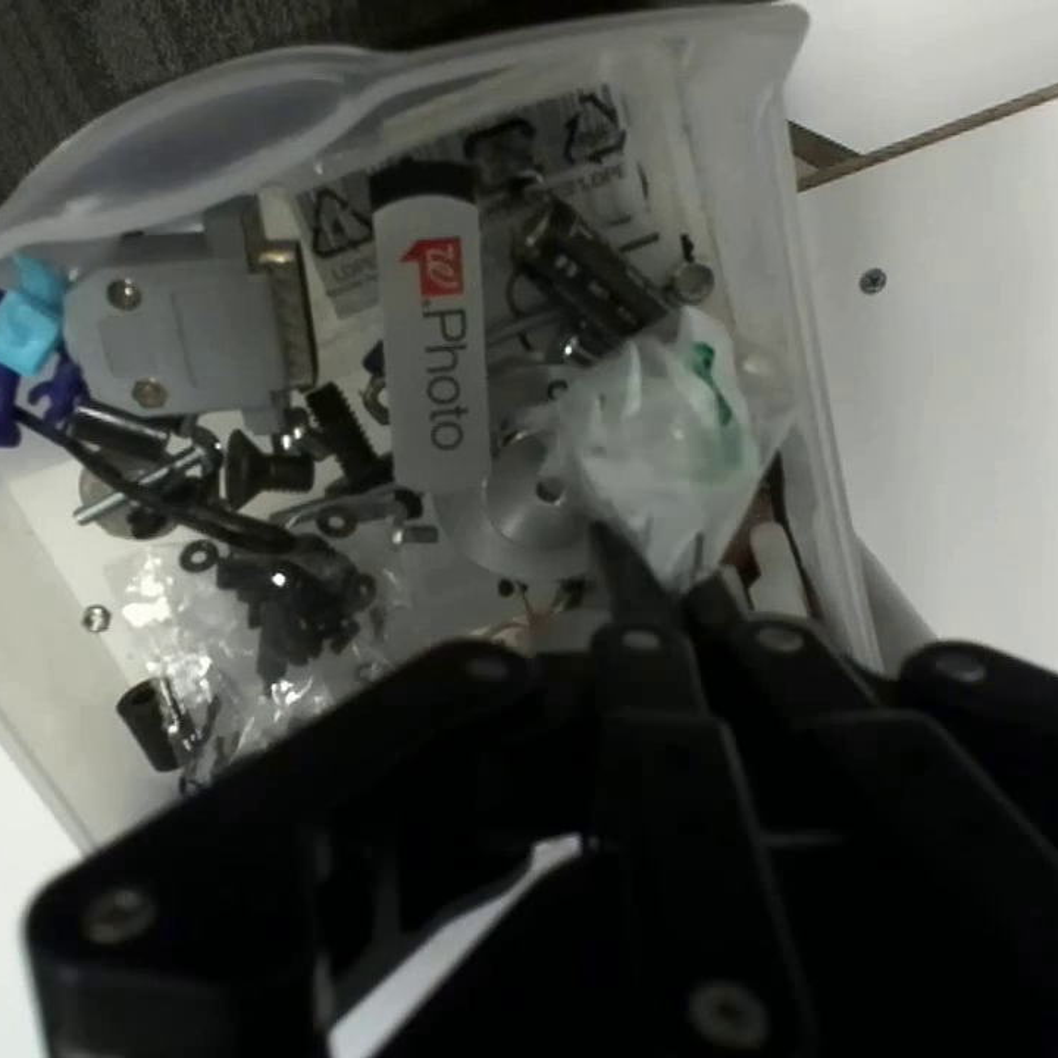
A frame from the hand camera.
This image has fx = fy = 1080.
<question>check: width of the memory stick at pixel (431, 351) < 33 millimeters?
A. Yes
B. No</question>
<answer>A</answer>
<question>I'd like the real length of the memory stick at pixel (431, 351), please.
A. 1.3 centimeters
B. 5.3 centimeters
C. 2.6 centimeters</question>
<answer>B</answer>
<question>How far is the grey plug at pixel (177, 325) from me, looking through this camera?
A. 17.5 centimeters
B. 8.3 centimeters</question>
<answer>A</answer>
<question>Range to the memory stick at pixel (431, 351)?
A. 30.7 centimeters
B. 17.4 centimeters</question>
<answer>B</answer>
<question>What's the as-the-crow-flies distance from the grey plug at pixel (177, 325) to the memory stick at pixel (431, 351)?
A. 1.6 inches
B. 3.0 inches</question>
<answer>A</answer>
